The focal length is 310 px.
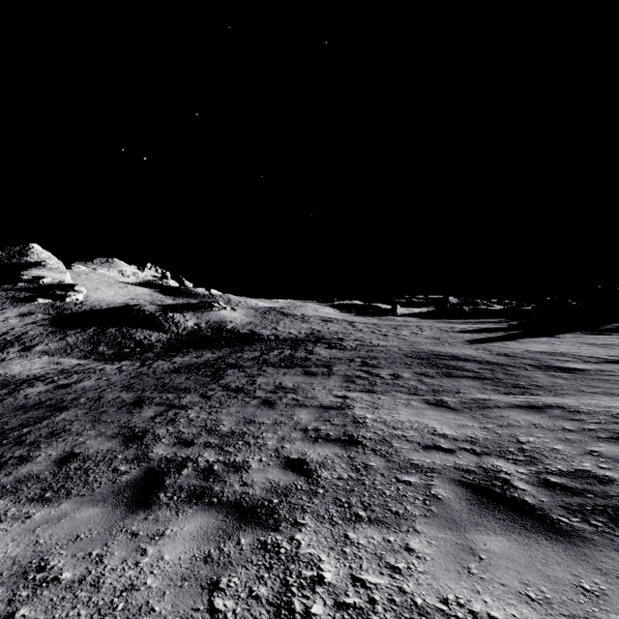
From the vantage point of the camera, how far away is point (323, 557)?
8.00ft

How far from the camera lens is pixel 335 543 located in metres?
2.62

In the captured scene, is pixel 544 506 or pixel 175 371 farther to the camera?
pixel 175 371

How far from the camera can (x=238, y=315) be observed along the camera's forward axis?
145ft

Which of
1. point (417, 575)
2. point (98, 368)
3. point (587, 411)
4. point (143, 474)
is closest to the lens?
point (417, 575)

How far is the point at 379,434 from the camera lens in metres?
5.14

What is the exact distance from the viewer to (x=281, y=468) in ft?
13.8

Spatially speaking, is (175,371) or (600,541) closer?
(600,541)

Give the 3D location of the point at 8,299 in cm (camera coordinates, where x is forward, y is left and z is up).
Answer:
(4638, 4514, 152)

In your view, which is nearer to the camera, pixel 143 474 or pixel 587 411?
pixel 143 474

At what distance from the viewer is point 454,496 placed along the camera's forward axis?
10.4ft

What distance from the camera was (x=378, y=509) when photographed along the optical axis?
122 inches

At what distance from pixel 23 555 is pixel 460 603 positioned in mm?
3663

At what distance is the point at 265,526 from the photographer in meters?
2.95

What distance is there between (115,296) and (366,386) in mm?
62149

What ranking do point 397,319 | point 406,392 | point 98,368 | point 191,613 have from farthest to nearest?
point 397,319
point 98,368
point 406,392
point 191,613

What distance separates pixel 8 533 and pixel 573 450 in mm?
6622

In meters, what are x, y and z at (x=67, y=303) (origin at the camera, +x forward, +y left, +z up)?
(48.19, 37.72, 0.98)

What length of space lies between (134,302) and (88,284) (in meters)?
16.0

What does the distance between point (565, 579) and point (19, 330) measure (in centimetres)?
4357

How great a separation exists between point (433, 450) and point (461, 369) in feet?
27.5

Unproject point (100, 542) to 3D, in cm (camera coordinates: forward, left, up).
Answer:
(292, 197, -219)

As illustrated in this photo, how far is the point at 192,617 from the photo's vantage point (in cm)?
195
